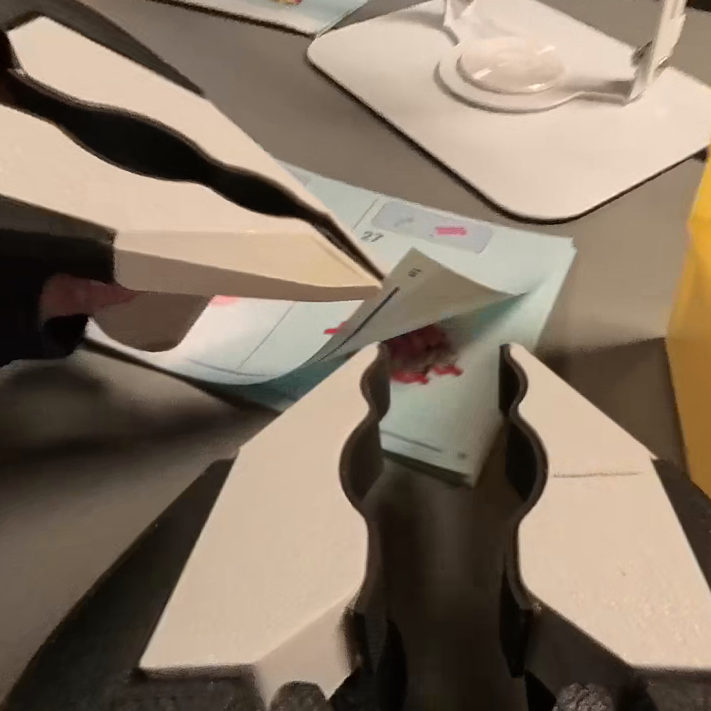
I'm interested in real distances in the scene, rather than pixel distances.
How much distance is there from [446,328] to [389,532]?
8.6 cm

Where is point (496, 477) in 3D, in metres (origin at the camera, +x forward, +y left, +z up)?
(0.175, -0.047, -0.041)

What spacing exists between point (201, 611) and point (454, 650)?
0.099m

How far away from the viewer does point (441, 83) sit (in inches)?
13.03

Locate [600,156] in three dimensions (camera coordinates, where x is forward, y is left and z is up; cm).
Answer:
(27.5, -12.7, 10.0)

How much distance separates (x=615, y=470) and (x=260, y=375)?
0.495 ft

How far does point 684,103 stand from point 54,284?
1.058ft

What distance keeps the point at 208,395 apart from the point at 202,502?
12.5 centimetres

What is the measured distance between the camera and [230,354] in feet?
0.728

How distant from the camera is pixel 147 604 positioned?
0.242 ft

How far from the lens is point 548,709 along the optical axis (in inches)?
5.14

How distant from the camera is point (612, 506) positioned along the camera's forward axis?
7.8 cm

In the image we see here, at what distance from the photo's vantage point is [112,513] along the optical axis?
0.611 ft

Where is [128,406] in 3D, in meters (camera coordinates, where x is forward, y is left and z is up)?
(0.213, 0.078, -0.020)

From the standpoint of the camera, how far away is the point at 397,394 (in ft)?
0.657

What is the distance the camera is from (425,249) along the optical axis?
24.7cm

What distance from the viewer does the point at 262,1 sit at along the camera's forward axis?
0.420 m
